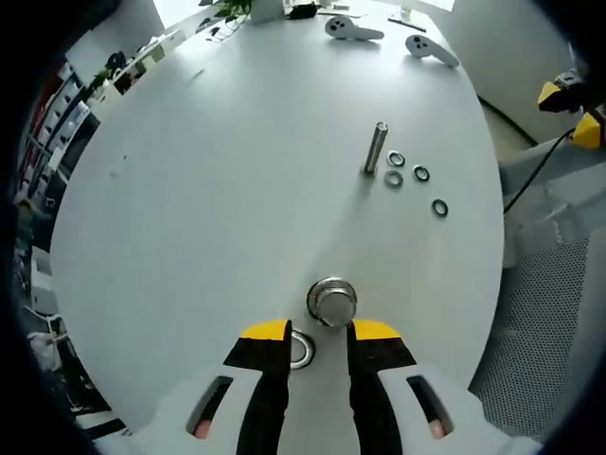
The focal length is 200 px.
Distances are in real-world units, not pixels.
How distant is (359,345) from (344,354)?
0.079m

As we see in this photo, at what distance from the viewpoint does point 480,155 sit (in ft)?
0.601

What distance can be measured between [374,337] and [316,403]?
109 mm

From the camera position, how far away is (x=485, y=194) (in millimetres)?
167

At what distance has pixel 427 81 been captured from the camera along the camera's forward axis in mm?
230

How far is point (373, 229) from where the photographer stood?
16.2 centimetres

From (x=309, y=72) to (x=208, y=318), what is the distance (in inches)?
13.46

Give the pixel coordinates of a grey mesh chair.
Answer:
[539, 313]

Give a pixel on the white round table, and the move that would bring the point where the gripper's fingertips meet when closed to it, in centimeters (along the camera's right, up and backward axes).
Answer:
[208, 190], offset (-10.8, 9.3, -5.7)

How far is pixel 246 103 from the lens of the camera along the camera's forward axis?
219 mm

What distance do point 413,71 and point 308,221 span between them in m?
0.337

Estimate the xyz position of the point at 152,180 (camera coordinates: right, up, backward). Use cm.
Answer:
(-21.7, 6.8, -19.4)

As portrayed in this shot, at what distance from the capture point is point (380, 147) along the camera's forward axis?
138 mm

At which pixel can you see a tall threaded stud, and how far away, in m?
(376, 149), 0.140 m

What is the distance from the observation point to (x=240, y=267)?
0.519ft

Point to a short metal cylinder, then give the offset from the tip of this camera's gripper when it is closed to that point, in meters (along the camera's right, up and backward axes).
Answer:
[331,300], offset (0.009, 0.019, 0.037)

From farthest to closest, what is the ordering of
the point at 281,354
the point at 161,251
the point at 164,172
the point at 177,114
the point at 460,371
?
1. the point at 177,114
2. the point at 164,172
3. the point at 161,251
4. the point at 460,371
5. the point at 281,354

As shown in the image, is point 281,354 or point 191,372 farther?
point 191,372

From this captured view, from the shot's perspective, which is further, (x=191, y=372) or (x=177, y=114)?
(x=177, y=114)

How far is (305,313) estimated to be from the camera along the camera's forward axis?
146 mm

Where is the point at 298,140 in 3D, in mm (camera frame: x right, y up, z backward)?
(-19, 94, -193)
